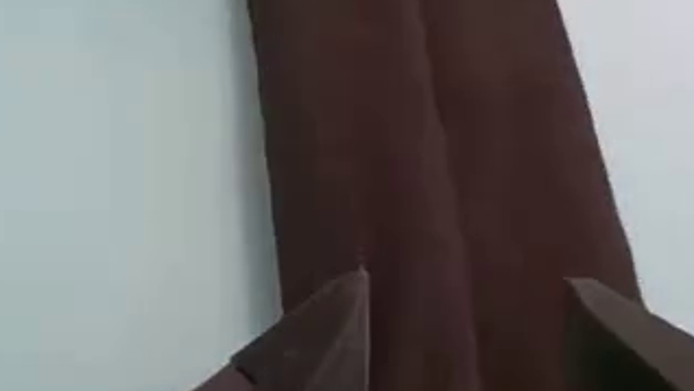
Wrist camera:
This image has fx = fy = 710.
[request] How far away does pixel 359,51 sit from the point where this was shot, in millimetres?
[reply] 221 mm
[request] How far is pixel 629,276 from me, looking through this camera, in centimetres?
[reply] 23 cm
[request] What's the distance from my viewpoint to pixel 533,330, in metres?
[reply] 0.20 m
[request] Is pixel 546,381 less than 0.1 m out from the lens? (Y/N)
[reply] N
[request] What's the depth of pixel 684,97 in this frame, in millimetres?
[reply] 279 mm
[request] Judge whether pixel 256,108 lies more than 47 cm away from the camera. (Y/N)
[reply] N
